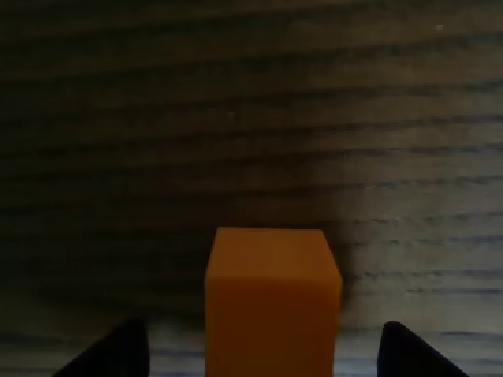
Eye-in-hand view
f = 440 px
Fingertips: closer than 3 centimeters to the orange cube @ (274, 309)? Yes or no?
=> Yes.
